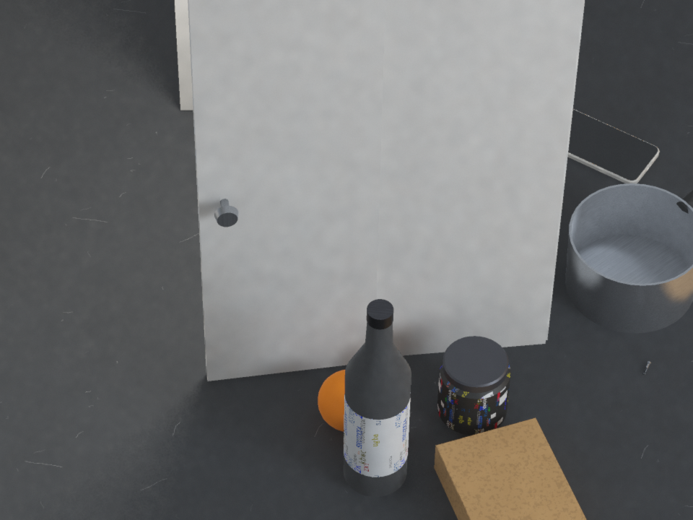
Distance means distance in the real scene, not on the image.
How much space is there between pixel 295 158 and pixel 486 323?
410 mm

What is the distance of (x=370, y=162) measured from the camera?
288.3cm

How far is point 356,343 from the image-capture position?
3.124 meters

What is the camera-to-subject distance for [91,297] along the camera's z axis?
3224 mm

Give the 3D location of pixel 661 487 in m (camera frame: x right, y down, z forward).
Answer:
(0.375, 0.271, 3.039)

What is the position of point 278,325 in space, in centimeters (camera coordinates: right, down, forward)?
(-8.2, 7.9, 307.4)

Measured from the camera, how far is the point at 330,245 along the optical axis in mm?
2980

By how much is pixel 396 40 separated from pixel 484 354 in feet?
1.535

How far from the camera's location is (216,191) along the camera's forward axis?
9.445 feet

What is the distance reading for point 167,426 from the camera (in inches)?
121.69

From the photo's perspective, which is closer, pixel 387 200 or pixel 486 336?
pixel 387 200

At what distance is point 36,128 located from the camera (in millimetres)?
3417

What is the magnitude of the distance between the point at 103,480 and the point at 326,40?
64.4 centimetres

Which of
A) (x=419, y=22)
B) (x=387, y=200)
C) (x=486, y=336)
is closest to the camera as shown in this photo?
(x=419, y=22)

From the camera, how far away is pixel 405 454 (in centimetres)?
299.9

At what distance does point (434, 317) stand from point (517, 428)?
7.12 inches

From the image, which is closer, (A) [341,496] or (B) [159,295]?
(A) [341,496]
